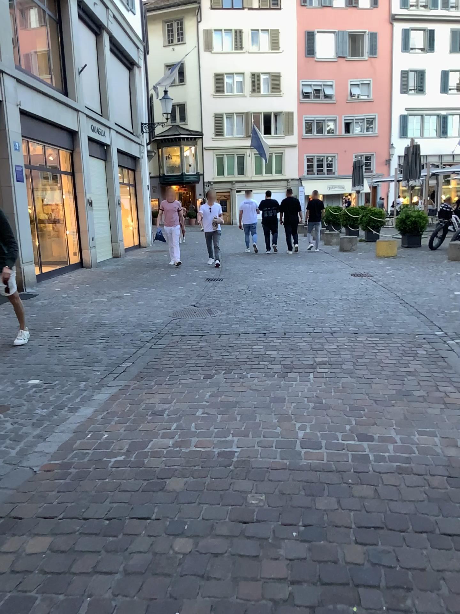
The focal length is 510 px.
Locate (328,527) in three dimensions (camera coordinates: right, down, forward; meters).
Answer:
(0.39, 0.90, 2.02)

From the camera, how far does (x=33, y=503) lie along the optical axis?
2346 millimetres

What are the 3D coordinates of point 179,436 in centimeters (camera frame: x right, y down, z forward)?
(-29, 79, 294)

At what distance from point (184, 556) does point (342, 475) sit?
0.89m

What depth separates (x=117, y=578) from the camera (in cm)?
180

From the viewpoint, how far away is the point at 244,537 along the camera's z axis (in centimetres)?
198

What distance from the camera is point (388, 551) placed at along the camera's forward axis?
187 cm

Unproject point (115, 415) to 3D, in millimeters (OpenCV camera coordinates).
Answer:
(-751, 754, 3348)

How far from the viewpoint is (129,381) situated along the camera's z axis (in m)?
4.02

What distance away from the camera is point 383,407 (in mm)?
3223

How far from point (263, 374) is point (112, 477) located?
1734 millimetres

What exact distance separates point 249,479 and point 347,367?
6.24 feet

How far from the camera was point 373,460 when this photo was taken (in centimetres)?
254

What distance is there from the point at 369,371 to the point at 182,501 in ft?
7.08

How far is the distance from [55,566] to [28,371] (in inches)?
107

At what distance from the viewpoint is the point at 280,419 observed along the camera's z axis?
3104 mm

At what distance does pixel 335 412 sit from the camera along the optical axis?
125 inches
